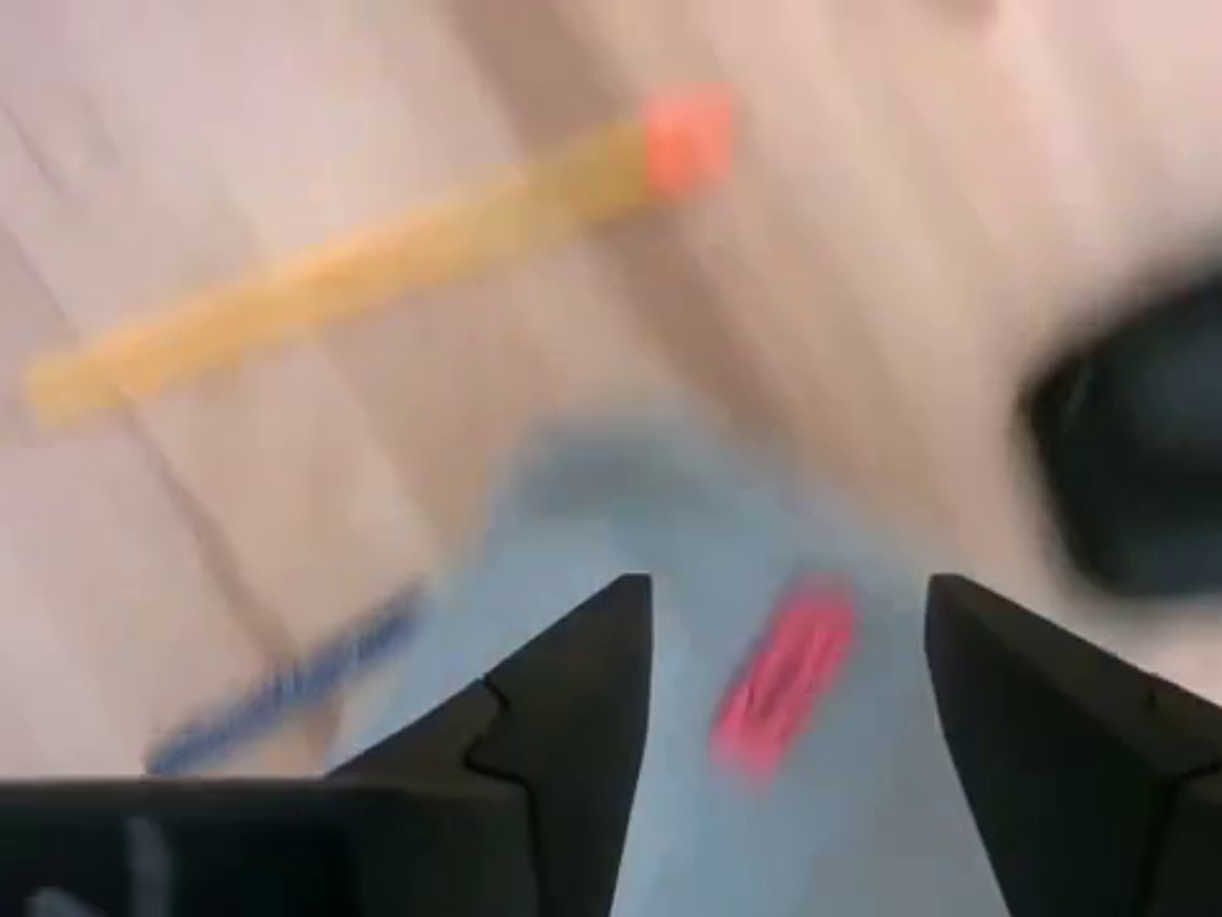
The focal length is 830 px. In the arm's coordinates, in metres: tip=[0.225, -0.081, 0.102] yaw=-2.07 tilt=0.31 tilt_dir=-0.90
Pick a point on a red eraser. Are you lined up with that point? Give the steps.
Red eraser: pixel (782, 676)
Going straight down, the gripper lands at: (715, 506)
Error right in the picture ~ 0.019 m
Error up in the picture ~ -0.048 m
Picture right, in the arm's axes = (cos(yaw), sin(yaw)) = (cos(-2.07), sin(-2.07)) = (-0.479, -0.878)
Picture up, in the arm's axes = (-sin(yaw), cos(yaw)) = (0.878, -0.479)
Move = error right * picture right + error up * picture up = 0.019 * (-0.479, -0.878) + (-0.048) * (0.878, -0.479) = (-0.051, 0.006) m
Target = tip + move = (0.225, -0.081) + (-0.051, 0.006) = (0.174, -0.075) m
Distance to move = sqrt((-0.051)**2 + 0.006**2) = 0.051 m
Lined up (within 0.02 m)? 0.051 >= 0.02, so no
